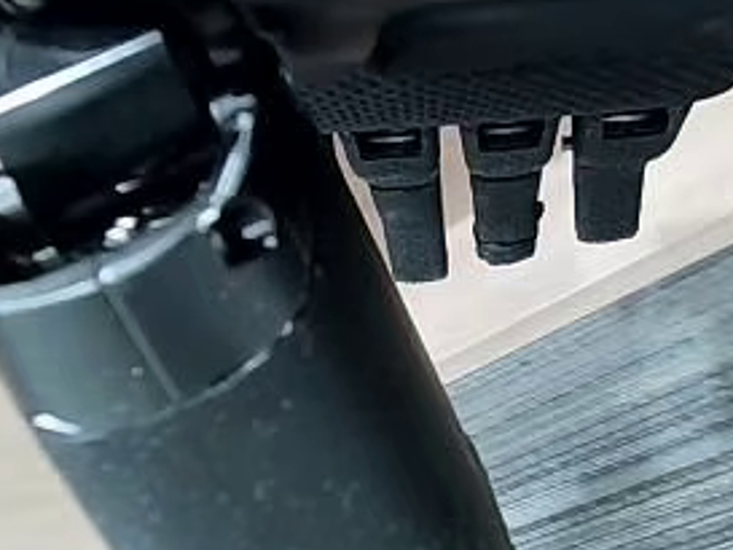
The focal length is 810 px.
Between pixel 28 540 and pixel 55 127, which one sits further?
pixel 28 540

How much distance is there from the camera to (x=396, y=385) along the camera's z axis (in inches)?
2.89

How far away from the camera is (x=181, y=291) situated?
6.1 cm

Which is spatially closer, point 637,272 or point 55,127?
point 55,127

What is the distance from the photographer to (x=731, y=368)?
1.903 ft

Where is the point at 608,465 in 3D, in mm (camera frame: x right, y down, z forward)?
(192, 152, 626)

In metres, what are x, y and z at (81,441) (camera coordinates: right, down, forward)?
(-0.023, 0.014, 0.067)

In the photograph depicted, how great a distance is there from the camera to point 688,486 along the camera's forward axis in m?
0.585

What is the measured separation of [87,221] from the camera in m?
0.068

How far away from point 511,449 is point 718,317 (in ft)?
0.665

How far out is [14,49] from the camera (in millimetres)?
63

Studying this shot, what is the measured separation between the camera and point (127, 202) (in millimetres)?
67

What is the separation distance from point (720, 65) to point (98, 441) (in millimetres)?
64

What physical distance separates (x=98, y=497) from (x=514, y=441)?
644 millimetres

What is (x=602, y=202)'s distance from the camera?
14.4cm

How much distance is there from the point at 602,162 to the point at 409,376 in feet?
0.224

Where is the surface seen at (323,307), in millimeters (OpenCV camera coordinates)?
(-4, 3, 68)

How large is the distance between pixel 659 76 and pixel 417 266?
3.67 inches

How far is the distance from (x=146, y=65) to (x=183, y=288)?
1.7 centimetres

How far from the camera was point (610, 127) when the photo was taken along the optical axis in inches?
4.31
